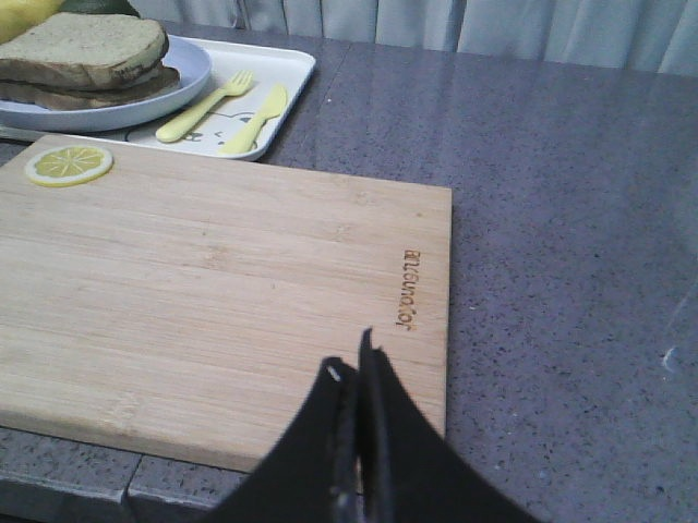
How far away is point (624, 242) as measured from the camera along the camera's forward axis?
0.394m

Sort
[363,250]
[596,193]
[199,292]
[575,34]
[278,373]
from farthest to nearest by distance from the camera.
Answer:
[575,34] → [596,193] → [363,250] → [199,292] → [278,373]

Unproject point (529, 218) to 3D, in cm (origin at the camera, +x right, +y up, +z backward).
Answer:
(14.0, 2.3, -41.1)

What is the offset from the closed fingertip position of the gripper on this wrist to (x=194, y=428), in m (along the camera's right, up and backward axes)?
(-0.070, -0.047, -0.122)

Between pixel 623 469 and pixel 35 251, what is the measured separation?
33.8 cm

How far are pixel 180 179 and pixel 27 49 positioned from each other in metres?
0.207

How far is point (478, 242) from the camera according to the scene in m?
0.383

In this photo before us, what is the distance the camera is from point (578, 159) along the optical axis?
0.492m

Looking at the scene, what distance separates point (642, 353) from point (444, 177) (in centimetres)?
20.6

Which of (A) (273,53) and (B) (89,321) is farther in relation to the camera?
(A) (273,53)

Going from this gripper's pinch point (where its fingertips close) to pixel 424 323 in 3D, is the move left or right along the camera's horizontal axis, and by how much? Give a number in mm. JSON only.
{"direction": "right", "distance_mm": 40}

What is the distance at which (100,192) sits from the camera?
37.6 cm

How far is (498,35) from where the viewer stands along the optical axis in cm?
69.0

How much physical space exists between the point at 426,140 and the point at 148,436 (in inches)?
14.36

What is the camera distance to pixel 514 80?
64.2 centimetres

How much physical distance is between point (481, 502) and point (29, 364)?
0.260 metres

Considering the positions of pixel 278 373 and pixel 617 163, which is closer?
pixel 278 373

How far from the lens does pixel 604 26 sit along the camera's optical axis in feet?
2.176

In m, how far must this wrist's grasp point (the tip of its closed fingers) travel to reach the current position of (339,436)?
0.035

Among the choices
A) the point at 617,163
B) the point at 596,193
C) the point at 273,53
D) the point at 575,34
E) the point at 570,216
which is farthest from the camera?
the point at 575,34

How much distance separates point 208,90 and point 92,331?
34.6 centimetres

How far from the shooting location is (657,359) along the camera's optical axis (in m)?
0.307

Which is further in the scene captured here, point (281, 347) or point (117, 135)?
point (117, 135)

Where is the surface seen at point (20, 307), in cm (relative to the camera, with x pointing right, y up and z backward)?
(-17.3, -3.1, -28.8)

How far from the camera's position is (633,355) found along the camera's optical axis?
30.8 centimetres

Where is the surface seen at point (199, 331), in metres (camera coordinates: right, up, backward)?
(-0.076, -0.043, -0.281)

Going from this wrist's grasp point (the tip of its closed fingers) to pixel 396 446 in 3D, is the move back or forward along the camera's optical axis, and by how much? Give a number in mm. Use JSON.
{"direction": "back", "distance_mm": 39}
